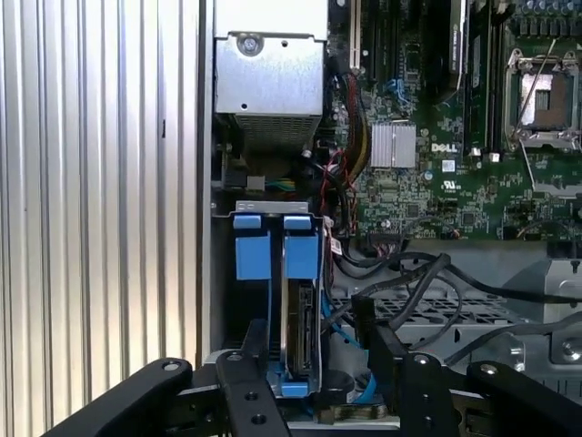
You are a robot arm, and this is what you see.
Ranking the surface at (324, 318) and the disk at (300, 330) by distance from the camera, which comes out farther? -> surface at (324, 318)
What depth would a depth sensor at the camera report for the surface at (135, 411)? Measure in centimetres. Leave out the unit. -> 8.5
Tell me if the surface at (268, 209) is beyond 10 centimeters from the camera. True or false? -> true
